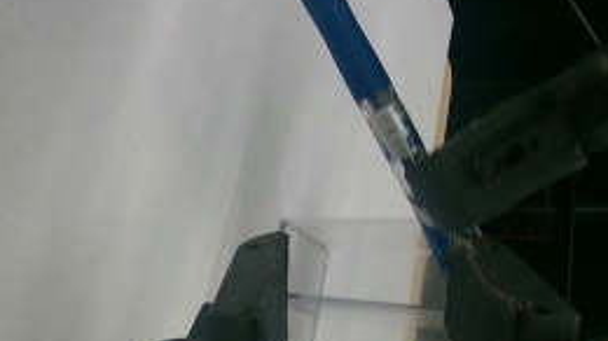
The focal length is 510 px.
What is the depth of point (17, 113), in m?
0.15
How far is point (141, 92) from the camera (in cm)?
19.0
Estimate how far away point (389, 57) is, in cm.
40.8
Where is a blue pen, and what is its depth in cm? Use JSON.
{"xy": [361, 71], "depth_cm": 14.3}
